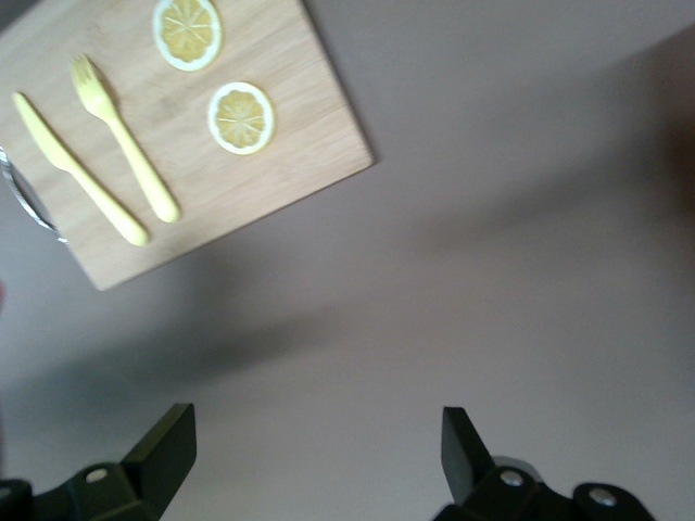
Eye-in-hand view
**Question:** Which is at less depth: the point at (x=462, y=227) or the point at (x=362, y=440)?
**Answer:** That would be the point at (x=462, y=227).

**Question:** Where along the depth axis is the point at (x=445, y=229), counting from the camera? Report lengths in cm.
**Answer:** It's about 37.8 centimeters away.

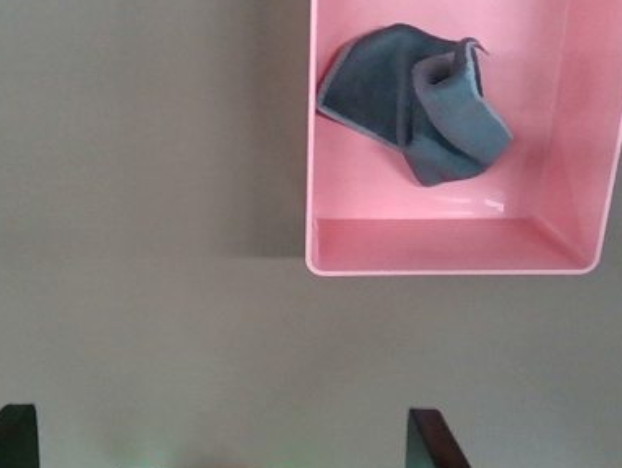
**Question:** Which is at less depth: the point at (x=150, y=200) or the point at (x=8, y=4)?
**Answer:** That would be the point at (x=8, y=4).

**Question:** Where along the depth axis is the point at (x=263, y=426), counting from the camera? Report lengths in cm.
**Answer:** It's about 69.4 centimeters away.

